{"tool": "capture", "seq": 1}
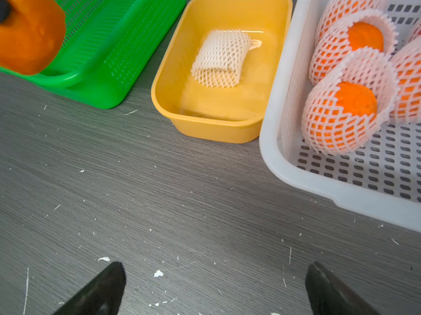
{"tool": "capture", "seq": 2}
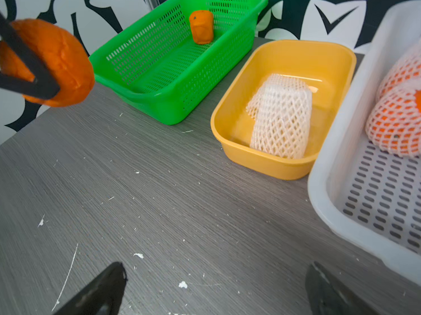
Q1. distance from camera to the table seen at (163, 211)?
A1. 29 cm

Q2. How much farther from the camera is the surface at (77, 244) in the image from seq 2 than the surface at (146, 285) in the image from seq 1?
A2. 8 cm

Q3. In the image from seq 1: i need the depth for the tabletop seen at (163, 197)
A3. 26 cm

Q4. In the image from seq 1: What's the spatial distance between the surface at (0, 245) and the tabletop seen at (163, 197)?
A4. 25 cm

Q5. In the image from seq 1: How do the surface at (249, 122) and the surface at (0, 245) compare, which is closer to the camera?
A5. the surface at (249, 122)

